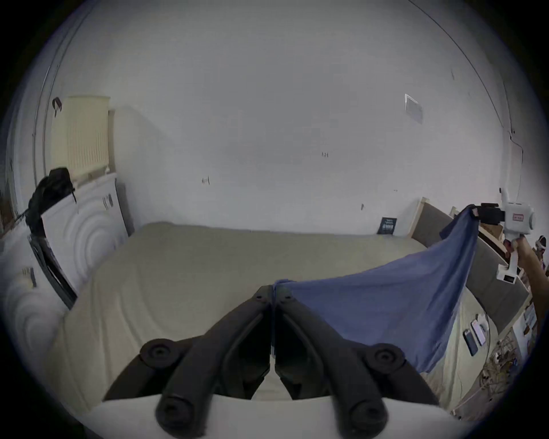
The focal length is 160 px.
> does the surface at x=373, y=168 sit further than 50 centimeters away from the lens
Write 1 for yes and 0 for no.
1
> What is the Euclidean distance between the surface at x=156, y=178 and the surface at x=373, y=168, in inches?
52.0 inches
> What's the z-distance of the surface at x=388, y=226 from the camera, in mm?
1066 millimeters, roughly.
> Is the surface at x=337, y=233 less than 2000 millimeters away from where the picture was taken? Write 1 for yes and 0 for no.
1
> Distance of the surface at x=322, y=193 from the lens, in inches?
Roughly 35.8 inches.
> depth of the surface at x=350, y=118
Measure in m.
Roughly 0.720 meters.
